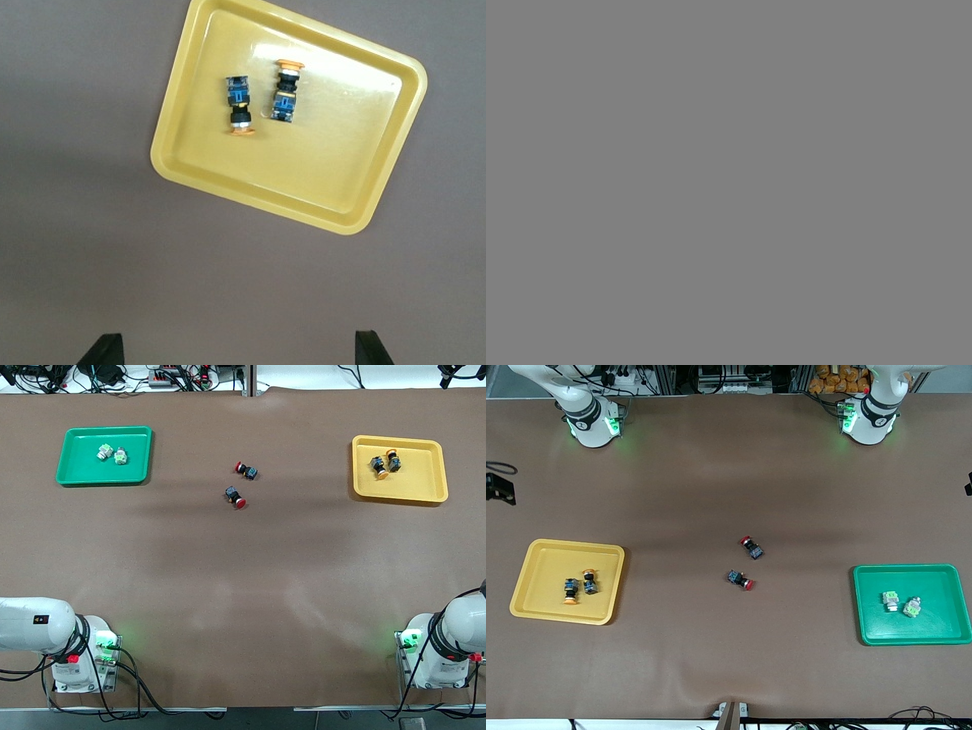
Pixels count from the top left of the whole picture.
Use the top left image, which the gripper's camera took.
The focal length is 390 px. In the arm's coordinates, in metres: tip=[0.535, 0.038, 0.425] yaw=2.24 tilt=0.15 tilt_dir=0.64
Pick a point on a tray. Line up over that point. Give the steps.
Tray: at (325, 172)
Where the gripper would land: (255, 156)
Gap right in the picture ≈ 0.102 m
Gap up in the picture ≈ -0.026 m
Picture right, in the arm's axes = (cos(yaw), sin(yaw)) = (cos(2.24), sin(2.24)) = (-0.620, 0.784)
Picture up, in the arm's axes = (-sin(yaw), cos(yaw)) = (-0.784, -0.620)
Move = gap right × picture right + gap up × picture up = 0.102 × (-0.620, 0.784) + (-0.026) × (-0.784, -0.620) = (-0.043, 0.096) m
New position = tip + move = (0.535, 0.038) + (-0.043, 0.096) = (0.492, 0.134) m
Length of the move = √((-0.043)² + 0.096²) = 0.105 m
Lined up already (within 0.02 m)? 0.105 ≥ 0.02, so no
